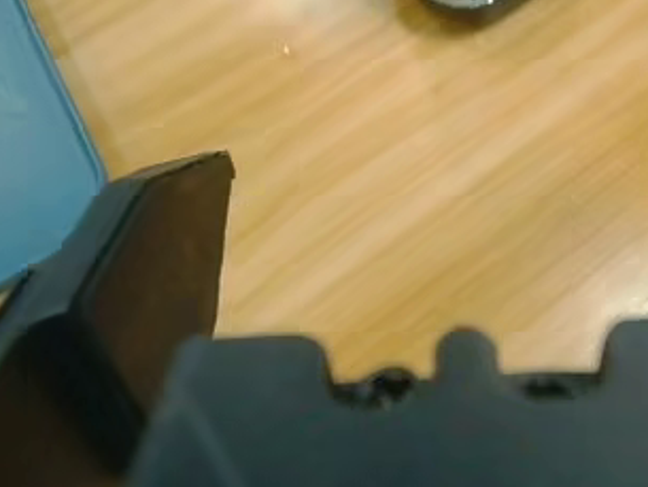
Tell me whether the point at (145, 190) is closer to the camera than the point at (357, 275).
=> Yes.
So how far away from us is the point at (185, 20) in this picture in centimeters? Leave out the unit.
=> 38.1
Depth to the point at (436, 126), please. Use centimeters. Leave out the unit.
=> 33.2
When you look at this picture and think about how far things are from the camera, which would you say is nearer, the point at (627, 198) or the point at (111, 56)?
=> point at (627, 198)
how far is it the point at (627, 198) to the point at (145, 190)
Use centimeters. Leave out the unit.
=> 26.8
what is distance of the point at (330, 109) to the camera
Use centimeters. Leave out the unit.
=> 34.6
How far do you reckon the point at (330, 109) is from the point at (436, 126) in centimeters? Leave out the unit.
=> 5.9
